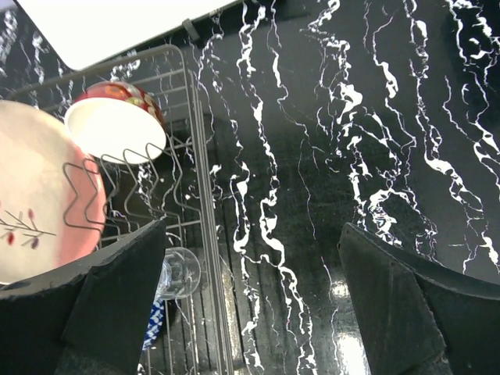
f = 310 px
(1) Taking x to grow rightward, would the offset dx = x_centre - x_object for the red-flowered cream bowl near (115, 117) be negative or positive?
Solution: Positive.
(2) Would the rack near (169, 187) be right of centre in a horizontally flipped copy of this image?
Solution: Yes.
